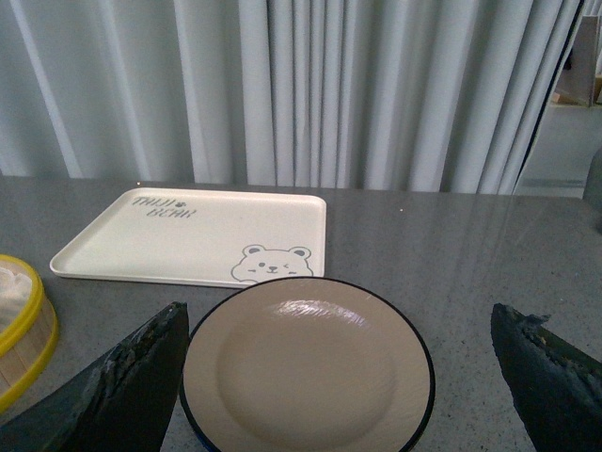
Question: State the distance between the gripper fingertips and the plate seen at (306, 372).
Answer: 0.28 metres

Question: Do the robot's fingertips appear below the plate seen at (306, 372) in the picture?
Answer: no

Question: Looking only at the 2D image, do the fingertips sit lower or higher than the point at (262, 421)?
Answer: higher

